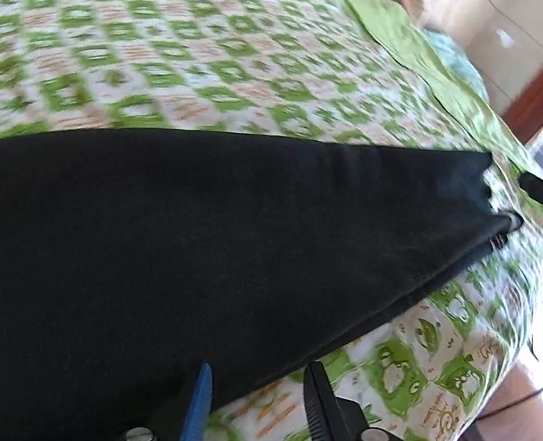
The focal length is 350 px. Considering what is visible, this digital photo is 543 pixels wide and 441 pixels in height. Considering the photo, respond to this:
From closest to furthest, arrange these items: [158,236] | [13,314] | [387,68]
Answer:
[13,314] < [158,236] < [387,68]

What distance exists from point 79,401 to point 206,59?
0.311 meters

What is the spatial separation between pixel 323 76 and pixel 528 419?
1159mm

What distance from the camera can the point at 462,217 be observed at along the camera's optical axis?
10.61 inches

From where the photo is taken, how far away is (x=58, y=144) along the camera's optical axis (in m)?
0.144

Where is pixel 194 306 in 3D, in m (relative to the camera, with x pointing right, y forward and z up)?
(-0.032, 0.141, -0.036)

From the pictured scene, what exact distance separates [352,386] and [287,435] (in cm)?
4.9

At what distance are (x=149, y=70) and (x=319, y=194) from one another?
17.8 centimetres

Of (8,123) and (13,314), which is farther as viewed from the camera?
(8,123)

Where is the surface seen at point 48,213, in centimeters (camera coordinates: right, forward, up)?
(-9.7, 13.1, 0.7)

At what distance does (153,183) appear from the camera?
16.1 centimetres

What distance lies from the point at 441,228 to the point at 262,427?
0.640 ft

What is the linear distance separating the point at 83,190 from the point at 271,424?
0.136m

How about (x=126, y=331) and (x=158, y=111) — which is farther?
(x=158, y=111)

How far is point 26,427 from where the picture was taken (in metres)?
0.084

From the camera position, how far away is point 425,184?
26.8 centimetres

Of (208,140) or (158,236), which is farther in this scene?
(208,140)

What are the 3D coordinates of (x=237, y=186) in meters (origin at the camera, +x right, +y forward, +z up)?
(-0.018, 0.185, 0.018)

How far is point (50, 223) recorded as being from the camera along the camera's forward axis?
5.11 inches

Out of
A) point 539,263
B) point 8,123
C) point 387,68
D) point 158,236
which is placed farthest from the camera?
point 387,68

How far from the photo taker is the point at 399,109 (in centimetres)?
38.4

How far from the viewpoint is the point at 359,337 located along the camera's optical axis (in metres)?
0.179

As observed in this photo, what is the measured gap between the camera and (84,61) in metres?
0.238
